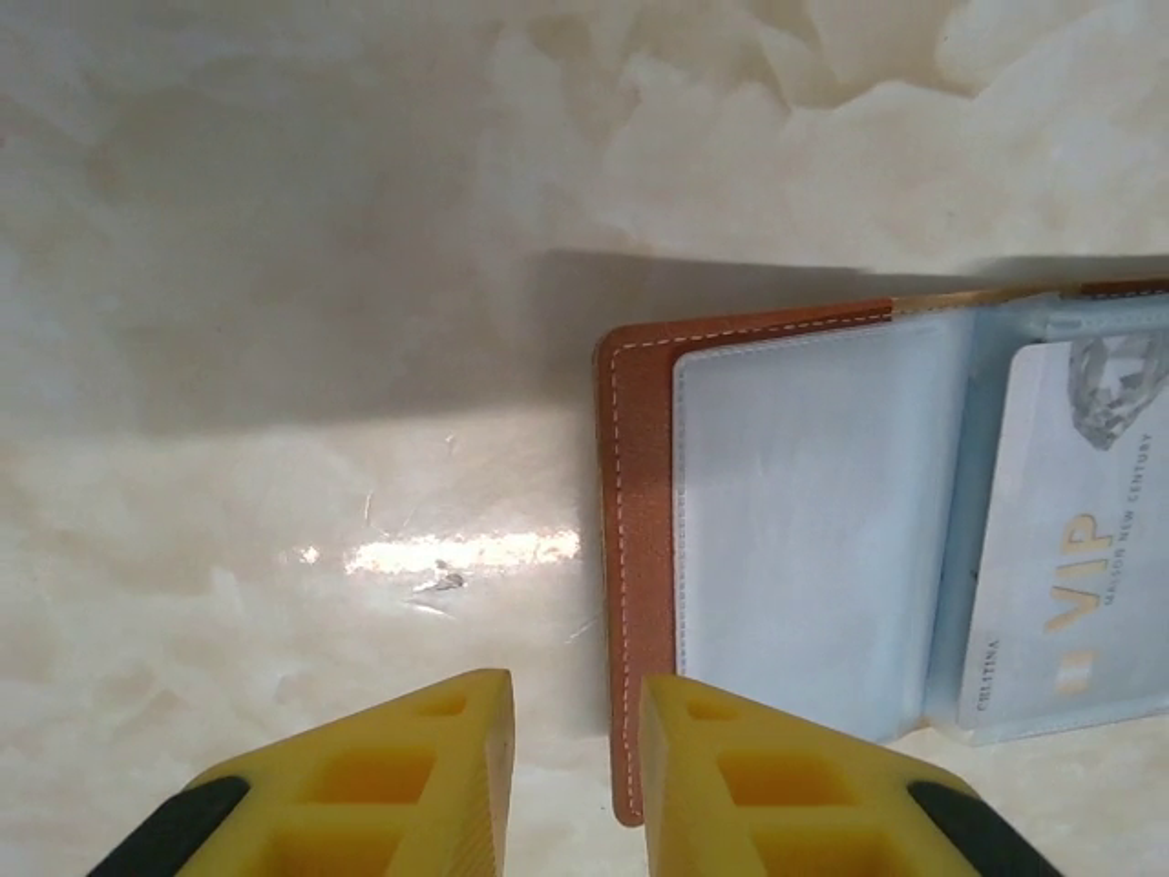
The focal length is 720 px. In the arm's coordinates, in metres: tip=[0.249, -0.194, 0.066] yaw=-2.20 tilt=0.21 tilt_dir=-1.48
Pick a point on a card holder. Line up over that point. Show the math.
Card holder: at (797, 457)
Where the gripper would land: (535, 531)
Error right in the picture: about 0.045 m
Error up in the picture: about 0.020 m
Picture right, in the arm's axes = (cos(yaw), sin(yaw)) = (cos(-2.20), sin(-2.20)) = (-0.589, -0.808)
Picture up, in the arm's axes = (-sin(yaw), cos(yaw)) = (0.808, -0.589)
Move = error right * picture right + error up * picture up = 0.045 * (-0.589, -0.808) + 0.020 * (0.808, -0.589) = (-0.010, -0.048) m
Target = tip + move = (0.249, -0.194) + (-0.010, -0.048) = (0.239, -0.242) m
Length of the move = sqrt((-0.010)^2 + (-0.048)^2) = 0.049 m
Lined up already (within 0.02 m)? 0.049 >= 0.02, so no
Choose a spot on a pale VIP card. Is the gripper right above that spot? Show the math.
Pale VIP card: at (1069, 625)
Where the gripper would land: (535, 531)
Error right in the picture: about 0.111 m
Error up in the picture: about -0.022 m
Picture right, in the arm's axes = (cos(yaw), sin(yaw)) = (cos(-2.20), sin(-2.20)) = (-0.589, -0.808)
Picture up, in the arm's axes = (-sin(yaw), cos(yaw)) = (0.808, -0.589)
Move = error right * picture right + error up * picture up = 0.111 * (-0.589, -0.808) + (-0.022) * (0.808, -0.589) = (-0.083, -0.077) m
Target = tip + move = (0.249, -0.194) + (-0.083, -0.077) = (0.166, -0.271) m
Length of the move = sqrt((-0.083)^2 + (-0.077)^2) = 0.113 m
Lined up (within 0.02 m)? 0.113 >= 0.02, so no
